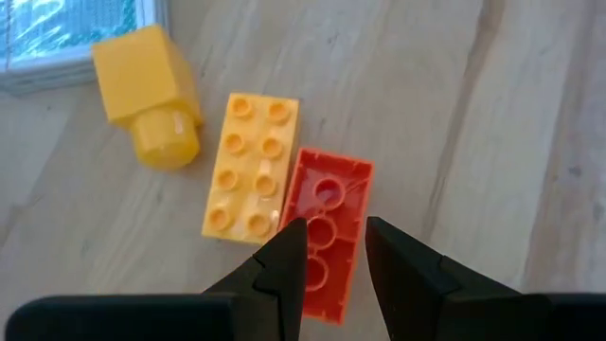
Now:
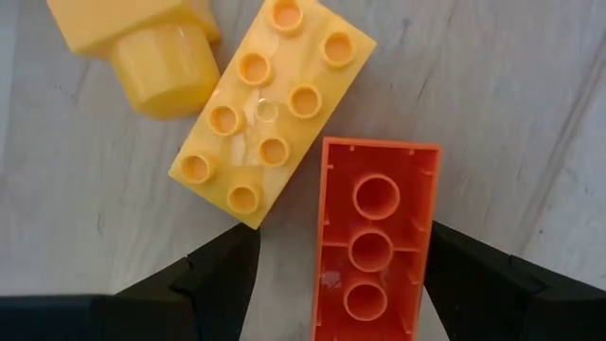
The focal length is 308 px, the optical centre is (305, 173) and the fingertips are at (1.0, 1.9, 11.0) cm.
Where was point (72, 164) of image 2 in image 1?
[79, 201]
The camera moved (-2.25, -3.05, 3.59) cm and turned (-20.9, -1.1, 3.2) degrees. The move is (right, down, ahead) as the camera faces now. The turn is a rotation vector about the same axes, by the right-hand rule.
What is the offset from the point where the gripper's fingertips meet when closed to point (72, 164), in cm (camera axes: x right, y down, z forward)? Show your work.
Same point in image 1: (79, 201)
Lens distortion: small
With the camera's turn undone = (79, 201) rotated by (20.9, 1.1, -3.2) degrees = (81, 100)
Disparity in y = 100 − 164 = -64 px
Pixels from centre = 100 − 173 = -73 px
Depth = (focal length × move down − pixels from centre × move ahead) ÷ disparity = (308 × (-3.05) − (-73) × 3.59) ÷ (-64) = (-939.4 − (-262.07)) ÷ (-64) = -677.33 ÷ (-64) = 10.6 cm
Right of the camera = (x − centre x) × depth ÷ focal length = (72 − 305) × 10.6 ÷ 308 = -8.0 cm
Down from the camera = (y − centre y) × depth ÷ focal length = (164 − 173) × 10.6 ÷ 308 = -0.3 cm
Offset = (right, down, depth) − fingertips = (-8.0, -0.3, 10.6) − (1.0, 1.9, 11.0) = (-9.0, -2.2, -0.4) cm
Between the fingers? no
